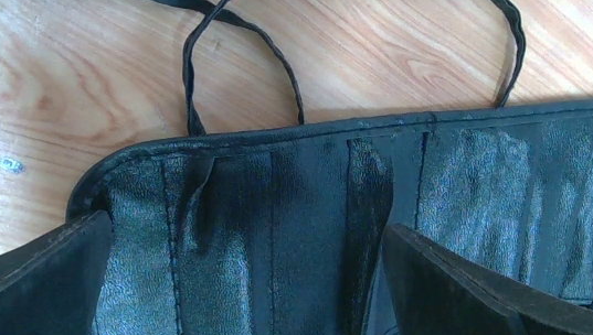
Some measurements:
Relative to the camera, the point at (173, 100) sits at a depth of 14 centimetres.
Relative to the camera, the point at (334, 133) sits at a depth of 16 centimetres.
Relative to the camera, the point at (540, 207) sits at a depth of 20 centimetres.
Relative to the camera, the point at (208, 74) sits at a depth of 14 centimetres.
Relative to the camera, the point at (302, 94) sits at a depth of 16 centimetres.
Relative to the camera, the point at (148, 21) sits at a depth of 13 centimetres.
